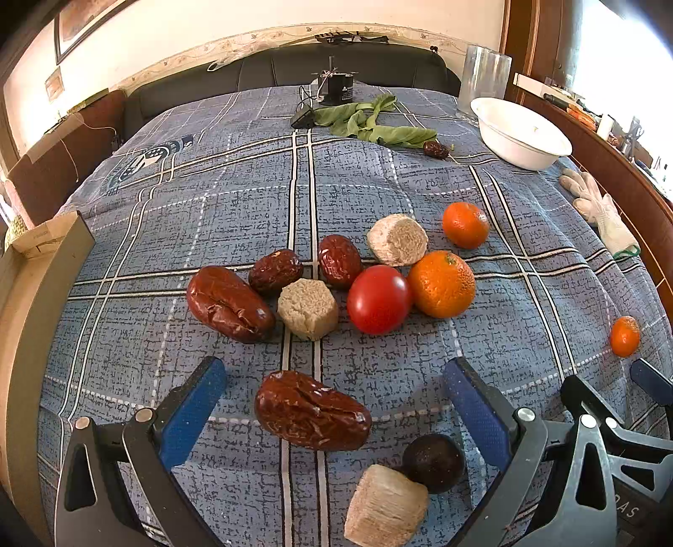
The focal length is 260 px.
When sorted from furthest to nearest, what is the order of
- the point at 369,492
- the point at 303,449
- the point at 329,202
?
the point at 329,202, the point at 303,449, the point at 369,492

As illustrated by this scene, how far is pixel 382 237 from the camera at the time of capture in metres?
0.123

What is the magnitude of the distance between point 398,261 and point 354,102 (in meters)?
0.370

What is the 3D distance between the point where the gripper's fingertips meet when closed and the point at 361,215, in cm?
9.3

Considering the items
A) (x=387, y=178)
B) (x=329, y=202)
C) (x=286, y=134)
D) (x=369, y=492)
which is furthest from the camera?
(x=286, y=134)

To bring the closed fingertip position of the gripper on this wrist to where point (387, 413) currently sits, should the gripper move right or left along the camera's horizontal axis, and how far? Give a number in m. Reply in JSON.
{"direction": "right", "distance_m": 0.022}

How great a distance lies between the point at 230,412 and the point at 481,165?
0.299 metres

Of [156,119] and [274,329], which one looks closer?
[274,329]

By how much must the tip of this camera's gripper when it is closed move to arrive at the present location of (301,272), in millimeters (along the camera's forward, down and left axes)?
(2, -40, 17)

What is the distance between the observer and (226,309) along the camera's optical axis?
0.106m

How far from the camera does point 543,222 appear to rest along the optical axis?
0.155 metres

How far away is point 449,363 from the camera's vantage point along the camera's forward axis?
102 millimetres

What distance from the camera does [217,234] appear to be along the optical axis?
0.163 metres

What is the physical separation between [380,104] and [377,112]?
0.031m

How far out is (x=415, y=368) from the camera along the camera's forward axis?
0.111 meters

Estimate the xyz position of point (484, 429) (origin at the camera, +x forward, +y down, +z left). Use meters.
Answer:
(0.065, 0.049, -0.050)

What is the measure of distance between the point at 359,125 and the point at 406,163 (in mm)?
114

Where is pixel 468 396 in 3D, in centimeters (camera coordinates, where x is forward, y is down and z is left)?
(8.1, 4.2, -5.0)

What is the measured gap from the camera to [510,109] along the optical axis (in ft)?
0.820

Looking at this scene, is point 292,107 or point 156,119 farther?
point 156,119

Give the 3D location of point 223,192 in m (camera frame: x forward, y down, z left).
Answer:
(0.187, -0.073, 0.091)

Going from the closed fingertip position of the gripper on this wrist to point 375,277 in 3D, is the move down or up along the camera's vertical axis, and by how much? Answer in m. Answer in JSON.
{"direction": "up", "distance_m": 0.037}

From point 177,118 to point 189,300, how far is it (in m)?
0.497

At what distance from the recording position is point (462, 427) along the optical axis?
93 mm

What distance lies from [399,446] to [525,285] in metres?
0.129

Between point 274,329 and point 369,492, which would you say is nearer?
point 369,492

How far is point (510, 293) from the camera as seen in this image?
0.440 ft
